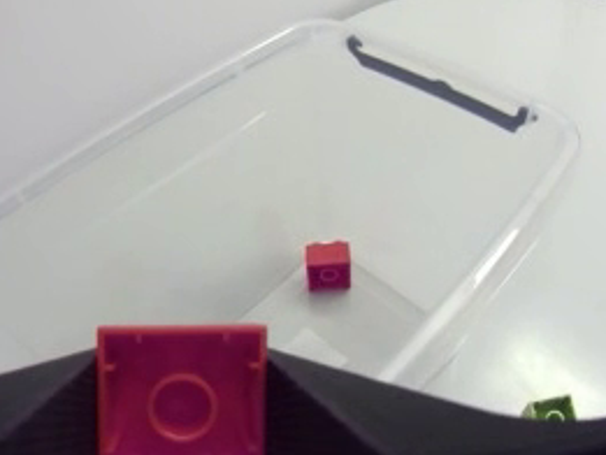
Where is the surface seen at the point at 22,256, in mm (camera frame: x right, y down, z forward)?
(-136, 15, 231)

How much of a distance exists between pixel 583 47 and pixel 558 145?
1.735 ft

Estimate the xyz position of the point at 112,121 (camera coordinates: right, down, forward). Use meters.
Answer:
(-0.202, -0.115, 0.532)

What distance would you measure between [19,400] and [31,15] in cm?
45.7

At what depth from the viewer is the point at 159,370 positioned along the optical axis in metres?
0.095

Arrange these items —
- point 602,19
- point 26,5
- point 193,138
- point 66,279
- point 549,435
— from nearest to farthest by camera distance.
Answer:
point 549,435, point 66,279, point 193,138, point 26,5, point 602,19

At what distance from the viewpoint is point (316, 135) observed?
1.164ft

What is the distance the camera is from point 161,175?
275 mm

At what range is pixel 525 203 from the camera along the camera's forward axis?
0.643 feet

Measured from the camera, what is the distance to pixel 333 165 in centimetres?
37.9

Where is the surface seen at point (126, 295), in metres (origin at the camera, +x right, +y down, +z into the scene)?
(-0.101, 0.040, 0.290)

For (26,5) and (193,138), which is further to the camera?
(26,5)

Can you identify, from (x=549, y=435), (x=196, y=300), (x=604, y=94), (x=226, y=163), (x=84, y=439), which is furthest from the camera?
(x=604, y=94)

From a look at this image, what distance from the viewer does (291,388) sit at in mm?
80

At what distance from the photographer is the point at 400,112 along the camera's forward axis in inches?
12.27

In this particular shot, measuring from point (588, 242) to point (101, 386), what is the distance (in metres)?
0.425

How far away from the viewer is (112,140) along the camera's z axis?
24.7 cm

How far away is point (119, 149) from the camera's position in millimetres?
251

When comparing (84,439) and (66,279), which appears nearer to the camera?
(84,439)

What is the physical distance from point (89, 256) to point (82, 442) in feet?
0.658

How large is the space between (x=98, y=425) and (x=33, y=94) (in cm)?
45.1

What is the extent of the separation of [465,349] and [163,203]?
0.226 m

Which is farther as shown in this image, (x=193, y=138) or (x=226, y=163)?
(x=226, y=163)
